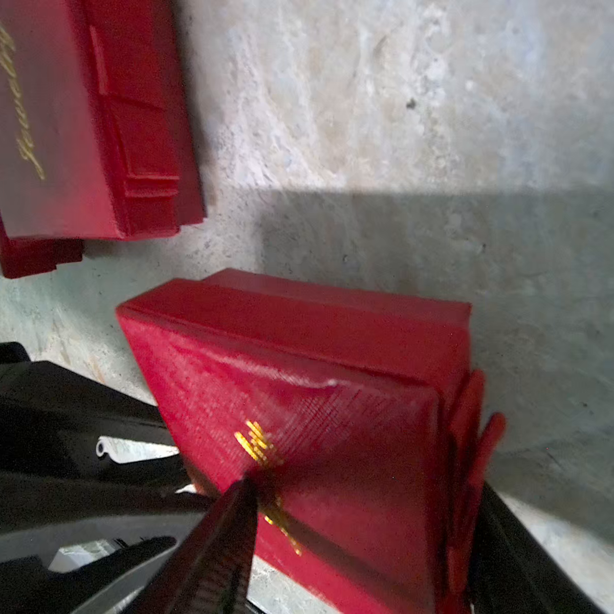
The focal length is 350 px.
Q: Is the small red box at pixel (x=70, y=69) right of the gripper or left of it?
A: left
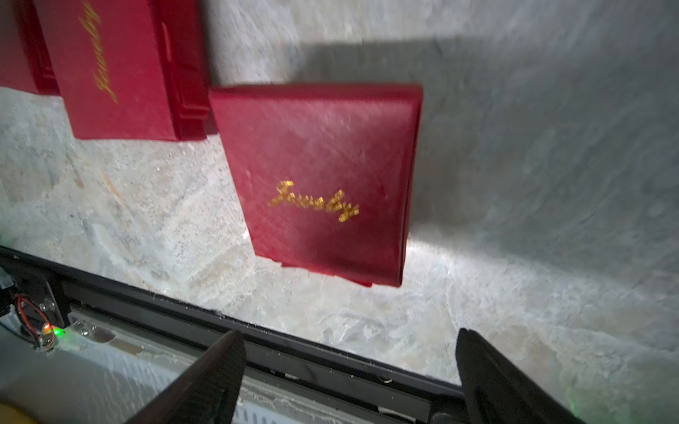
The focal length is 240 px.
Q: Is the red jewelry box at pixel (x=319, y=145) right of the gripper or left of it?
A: left
